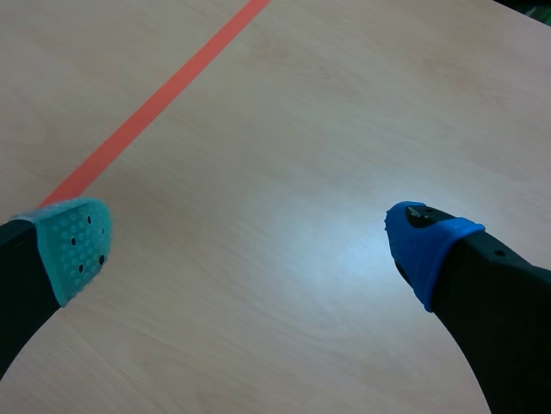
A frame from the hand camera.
camera to point <283, 69> distance pls
(A) 201 mm
(B) 380 mm
B
Give the depth of point <486, 284> relative to the camera.
(A) 16 mm
(B) 34 mm
(C) 73 mm
(D) 7 mm
C
Guess how far point <513, 266> is from the lens.
(A) 122 mm
(B) 37 mm
(C) 67 mm
C
Measured from the camera, is point <222, 65> farther than point <442, 360>?
(A) No
(B) Yes
B
How far off is point <219, 316> from whoever took this picture?
(A) 143 mm
(B) 266 mm
(C) 493 mm
B
Let me know the depth of point <60, 185>.
(A) 298 mm
(B) 502 mm
A
